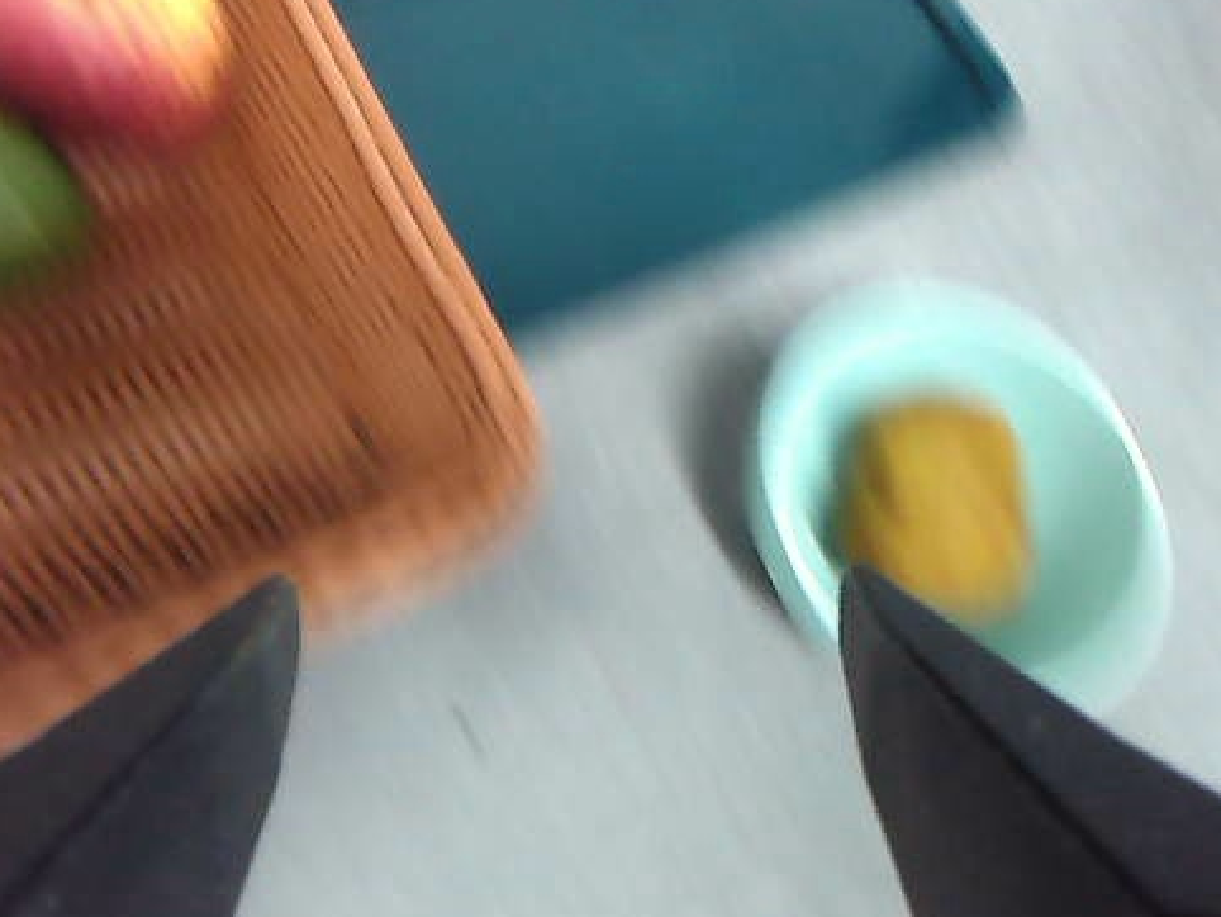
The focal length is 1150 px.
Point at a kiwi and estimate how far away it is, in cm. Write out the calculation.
Location: (936, 507)
Edge pixels: (842, 509), (1027, 509)
Apparent size = 1027 - 842 = 185 px
True size ~ 5.3 cm
Distance from the camera = focal length * true size / apparent size = 1150 * 5.3 / 185 = 32.9 cm
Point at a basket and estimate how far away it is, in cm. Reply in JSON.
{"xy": [102, 355], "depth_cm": 32.7}
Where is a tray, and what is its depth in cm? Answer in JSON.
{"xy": [657, 74], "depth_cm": 42.4}
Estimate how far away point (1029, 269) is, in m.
0.43
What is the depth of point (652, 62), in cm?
42.6
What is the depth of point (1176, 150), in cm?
47.4
